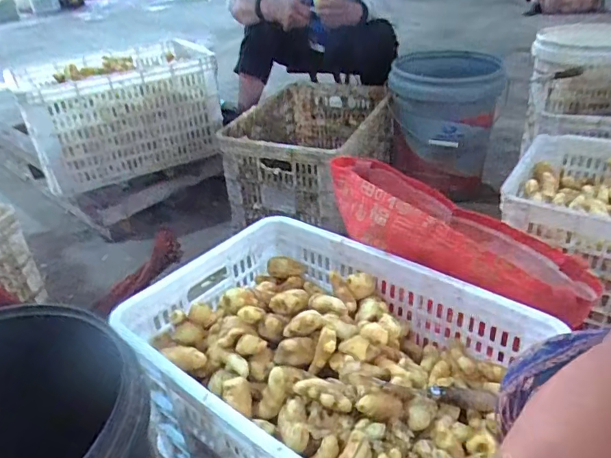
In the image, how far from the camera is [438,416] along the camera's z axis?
0.63 meters

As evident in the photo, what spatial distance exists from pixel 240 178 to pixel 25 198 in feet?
2.74

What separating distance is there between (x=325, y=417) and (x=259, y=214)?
723mm

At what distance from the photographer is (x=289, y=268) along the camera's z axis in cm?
86.9

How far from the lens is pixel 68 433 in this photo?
2.173 feet

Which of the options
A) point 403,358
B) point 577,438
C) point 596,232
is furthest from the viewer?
point 596,232

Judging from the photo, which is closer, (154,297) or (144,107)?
(154,297)

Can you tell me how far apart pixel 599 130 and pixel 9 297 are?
1378 mm

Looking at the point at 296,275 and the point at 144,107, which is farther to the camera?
the point at 144,107

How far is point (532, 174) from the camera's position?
3.444 ft

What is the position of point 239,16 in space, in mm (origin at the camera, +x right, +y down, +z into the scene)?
(-201, -647, 1491)

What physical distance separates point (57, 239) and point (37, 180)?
270 mm

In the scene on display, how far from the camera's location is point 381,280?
775mm

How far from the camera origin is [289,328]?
0.69m

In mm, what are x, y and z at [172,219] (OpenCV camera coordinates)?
(-396, -29, 1456)

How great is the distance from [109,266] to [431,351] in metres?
0.90

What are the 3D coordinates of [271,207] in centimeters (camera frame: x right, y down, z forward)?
(-8.6, -5.5, 124.4)

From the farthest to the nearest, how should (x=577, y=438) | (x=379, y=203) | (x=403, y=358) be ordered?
(x=379, y=203) > (x=403, y=358) > (x=577, y=438)

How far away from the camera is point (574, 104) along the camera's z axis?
153.1 cm

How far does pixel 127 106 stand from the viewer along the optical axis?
1.24 meters

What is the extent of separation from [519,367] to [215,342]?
0.43 metres

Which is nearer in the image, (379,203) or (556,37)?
(379,203)

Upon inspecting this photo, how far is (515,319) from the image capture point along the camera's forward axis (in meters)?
0.65
